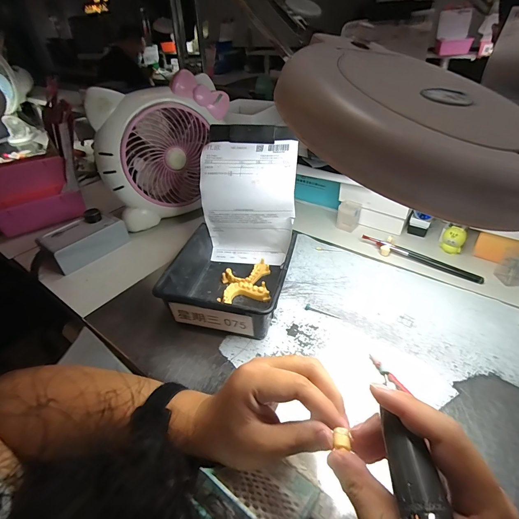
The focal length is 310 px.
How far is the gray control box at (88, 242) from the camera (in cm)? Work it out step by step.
Edges: (47, 260), (121, 219)
True span ≈ 15.6 cm
Span in the image = √((121 - 47)² + (260 - 219)²) = 85 px
Depth = focal length × true span / span in the image = 310 × 15.6 / 85 = 56.9 cm
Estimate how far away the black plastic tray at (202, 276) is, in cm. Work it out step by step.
Edges: (159, 278), (277, 303)
True span ≈ 17.9 cm
Span in the image = √((277 - 159)² + (303 - 278)²) = 121 px
Depth = focal length × true span / span in the image = 310 × 17.9 / 121 = 45.9 cm
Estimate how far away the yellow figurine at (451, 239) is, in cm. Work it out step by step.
Edges: (453, 224), (453, 254)
True span ≈ 5.0 cm
Span in the image = 254 - 224 = 30 px
Depth = focal length × true span / span in the image = 310 × 5.0 / 30 = 51.7 cm
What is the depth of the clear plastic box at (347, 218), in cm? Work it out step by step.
Edges: (351, 201), (345, 231)
True span ≈ 6.0 cm
Span in the image = √((351 - 345)² + (231 - 201)²) = 31 px
Depth = focal length × true span / span in the image = 310 × 6.0 / 31 = 60.0 cm
